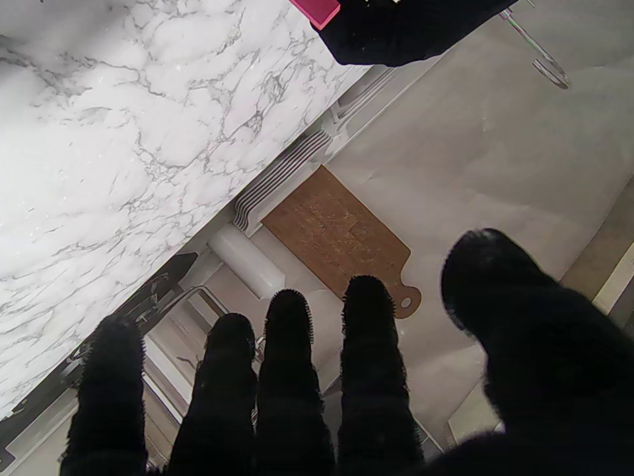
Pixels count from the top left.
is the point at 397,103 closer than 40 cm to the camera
No

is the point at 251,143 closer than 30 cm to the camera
No

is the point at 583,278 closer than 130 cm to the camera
Yes

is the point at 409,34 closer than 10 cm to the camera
No

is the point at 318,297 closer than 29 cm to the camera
No

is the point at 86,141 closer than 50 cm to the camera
Yes

